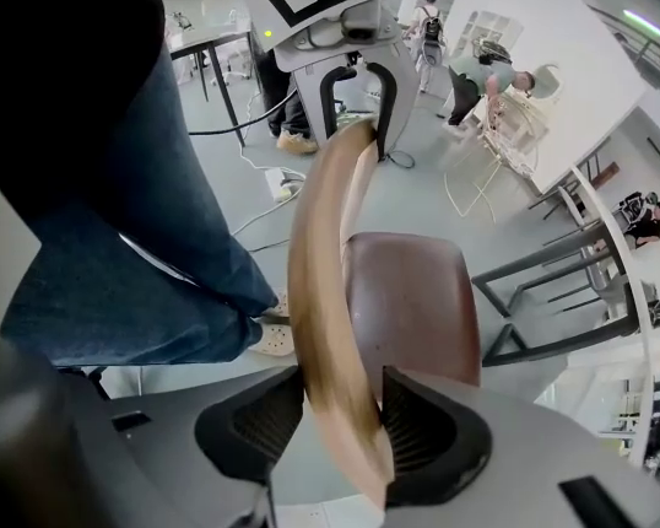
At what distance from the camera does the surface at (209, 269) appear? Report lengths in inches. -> That's 13.2 in.
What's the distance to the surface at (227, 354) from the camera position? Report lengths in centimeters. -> 44.3 cm.
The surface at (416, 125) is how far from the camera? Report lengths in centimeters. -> 158.8 cm.
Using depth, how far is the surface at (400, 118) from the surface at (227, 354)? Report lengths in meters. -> Estimated: 0.596 m.
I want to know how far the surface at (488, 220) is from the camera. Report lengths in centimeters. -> The camera is 110.4 cm from the surface at (488, 220).
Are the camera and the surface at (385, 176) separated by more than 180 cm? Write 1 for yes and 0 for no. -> 0
